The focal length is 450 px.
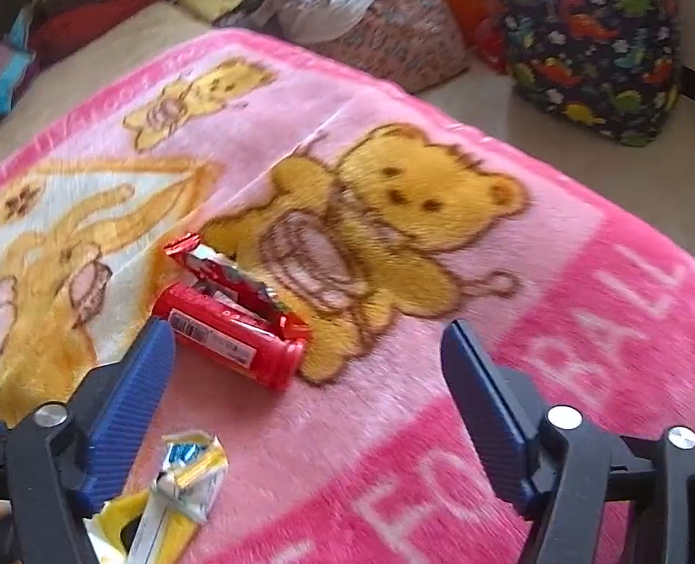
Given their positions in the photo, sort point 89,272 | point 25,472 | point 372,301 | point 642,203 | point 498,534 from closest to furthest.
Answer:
point 25,472, point 498,534, point 372,301, point 89,272, point 642,203

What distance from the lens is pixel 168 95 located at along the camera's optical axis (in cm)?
58.1

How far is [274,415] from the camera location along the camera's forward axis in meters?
0.251

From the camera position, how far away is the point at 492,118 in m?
1.174

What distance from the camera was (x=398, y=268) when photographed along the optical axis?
299 millimetres

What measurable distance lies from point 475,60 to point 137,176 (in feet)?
4.355

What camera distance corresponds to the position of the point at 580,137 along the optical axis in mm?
1043

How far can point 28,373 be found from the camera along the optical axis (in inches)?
10.96

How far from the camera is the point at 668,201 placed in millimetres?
857

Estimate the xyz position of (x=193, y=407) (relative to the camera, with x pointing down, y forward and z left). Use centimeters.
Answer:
(8.0, 25.8, 9.3)

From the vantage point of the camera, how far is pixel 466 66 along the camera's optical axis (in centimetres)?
136.0

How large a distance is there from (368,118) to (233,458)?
1.000 ft

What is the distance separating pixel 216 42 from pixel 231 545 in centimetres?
75.7

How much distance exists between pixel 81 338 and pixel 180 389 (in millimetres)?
101

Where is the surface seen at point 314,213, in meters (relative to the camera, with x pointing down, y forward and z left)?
(-0.051, 0.332, 0.025)

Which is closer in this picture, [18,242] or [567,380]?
[567,380]

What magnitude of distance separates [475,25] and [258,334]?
153.0 centimetres

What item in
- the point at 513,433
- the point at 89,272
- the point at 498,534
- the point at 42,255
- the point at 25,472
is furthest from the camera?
the point at 42,255

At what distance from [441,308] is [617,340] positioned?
11.3 centimetres

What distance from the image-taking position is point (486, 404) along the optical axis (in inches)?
3.72

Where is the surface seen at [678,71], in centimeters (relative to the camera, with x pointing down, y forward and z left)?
(-51.0, 85.9, -91.4)

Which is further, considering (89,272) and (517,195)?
(89,272)

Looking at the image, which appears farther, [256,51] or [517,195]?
[256,51]
